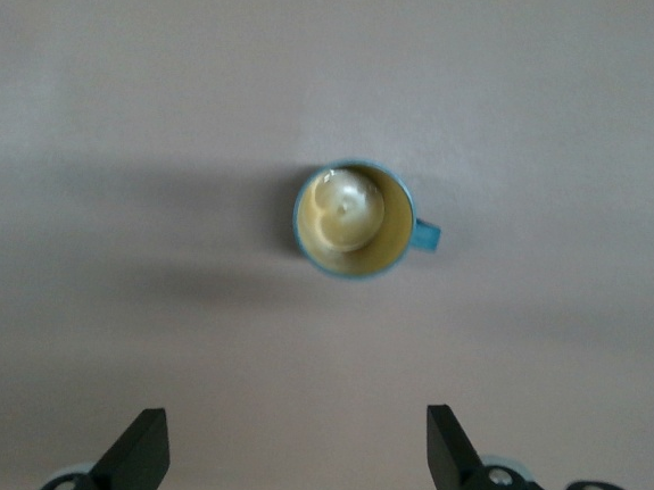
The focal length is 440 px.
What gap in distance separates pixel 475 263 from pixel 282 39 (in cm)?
25.5

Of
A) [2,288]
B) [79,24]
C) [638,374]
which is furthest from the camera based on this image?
[638,374]

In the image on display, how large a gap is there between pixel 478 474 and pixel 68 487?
0.097 metres

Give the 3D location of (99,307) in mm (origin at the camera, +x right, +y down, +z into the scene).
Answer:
(-204, 56, 393)

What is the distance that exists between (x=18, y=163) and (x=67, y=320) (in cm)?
14.2

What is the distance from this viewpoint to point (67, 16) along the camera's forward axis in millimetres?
357

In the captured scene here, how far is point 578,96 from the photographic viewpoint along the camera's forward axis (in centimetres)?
37.7

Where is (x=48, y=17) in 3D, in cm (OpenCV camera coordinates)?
(-22.6, -18.5, 35.7)

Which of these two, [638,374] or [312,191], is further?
[638,374]

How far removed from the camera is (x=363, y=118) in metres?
0.375

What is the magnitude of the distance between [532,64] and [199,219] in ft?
1.032

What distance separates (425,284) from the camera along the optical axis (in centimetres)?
39.7

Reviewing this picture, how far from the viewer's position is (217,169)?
0.378 metres

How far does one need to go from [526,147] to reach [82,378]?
45.0cm

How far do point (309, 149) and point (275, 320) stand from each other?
15.4 centimetres

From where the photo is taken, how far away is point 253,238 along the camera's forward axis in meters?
0.388

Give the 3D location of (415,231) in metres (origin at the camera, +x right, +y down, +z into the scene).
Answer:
(0.067, -0.010, 0.334)

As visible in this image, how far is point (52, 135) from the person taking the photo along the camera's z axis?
0.371 meters

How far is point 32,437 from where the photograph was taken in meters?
0.409

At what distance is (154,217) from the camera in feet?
1.256

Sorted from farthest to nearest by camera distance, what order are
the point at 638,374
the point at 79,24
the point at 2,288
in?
the point at 638,374 > the point at 2,288 > the point at 79,24

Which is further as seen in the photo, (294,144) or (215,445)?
(215,445)
